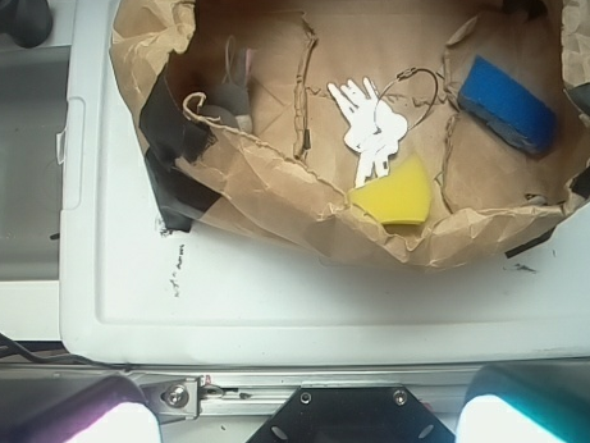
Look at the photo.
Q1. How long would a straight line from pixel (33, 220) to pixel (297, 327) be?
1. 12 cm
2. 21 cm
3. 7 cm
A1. 2.

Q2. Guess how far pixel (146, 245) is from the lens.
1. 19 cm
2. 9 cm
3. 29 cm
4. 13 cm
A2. 3.

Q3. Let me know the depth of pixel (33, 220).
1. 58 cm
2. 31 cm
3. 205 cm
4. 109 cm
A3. 2.

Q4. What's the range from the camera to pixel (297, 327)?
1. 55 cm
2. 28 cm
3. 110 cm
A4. 2.

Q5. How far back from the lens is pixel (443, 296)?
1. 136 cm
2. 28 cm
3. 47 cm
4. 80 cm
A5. 2.

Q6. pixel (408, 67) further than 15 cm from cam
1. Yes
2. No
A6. 1.

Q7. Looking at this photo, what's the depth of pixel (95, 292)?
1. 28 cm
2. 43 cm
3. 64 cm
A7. 1.

